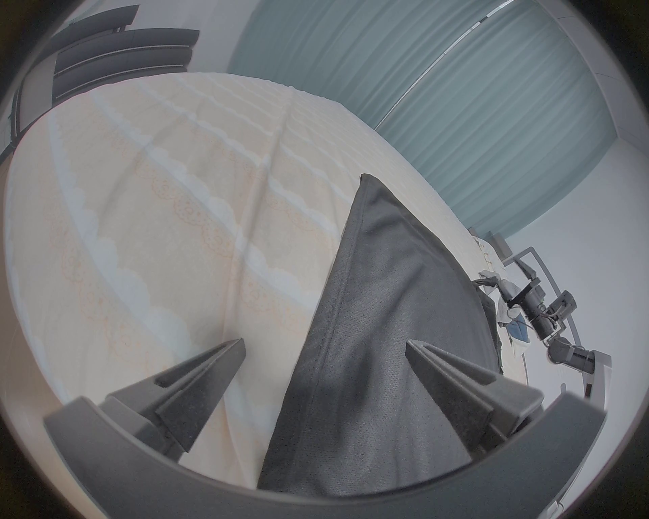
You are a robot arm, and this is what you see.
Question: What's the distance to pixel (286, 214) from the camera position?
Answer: 14.9 centimeters.

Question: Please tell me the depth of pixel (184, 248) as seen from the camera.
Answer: 8.7 centimeters.

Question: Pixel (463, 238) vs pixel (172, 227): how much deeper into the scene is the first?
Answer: 66.6 centimeters.

